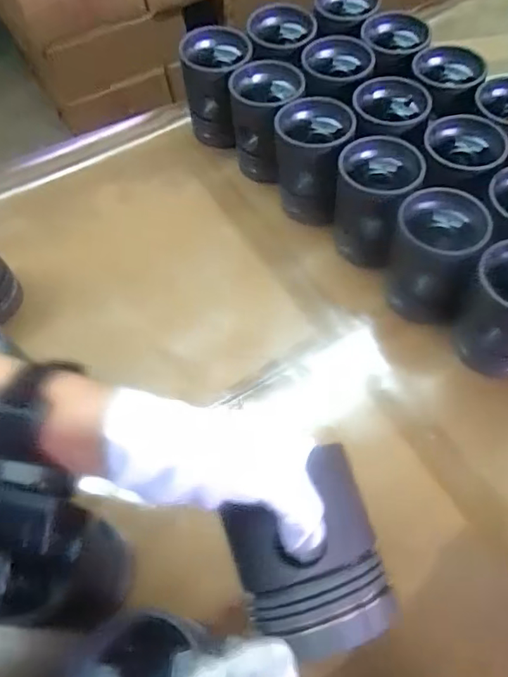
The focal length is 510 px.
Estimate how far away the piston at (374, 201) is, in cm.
58.4
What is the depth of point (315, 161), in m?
0.574
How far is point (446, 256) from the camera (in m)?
0.501
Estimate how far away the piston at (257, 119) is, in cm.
65.7
